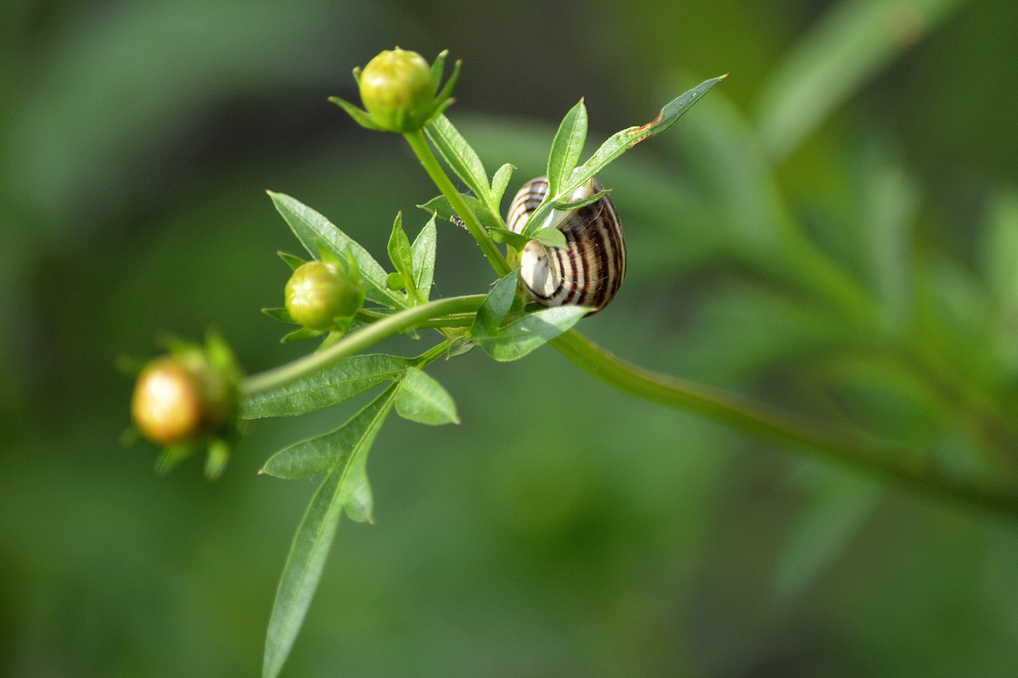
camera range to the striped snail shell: 17.8 cm
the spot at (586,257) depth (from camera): 17.8 cm
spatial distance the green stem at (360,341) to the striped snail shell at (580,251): 3.7 cm
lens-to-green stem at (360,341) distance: 15.3 cm
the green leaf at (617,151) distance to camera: 16.7 cm
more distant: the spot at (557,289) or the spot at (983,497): the spot at (983,497)
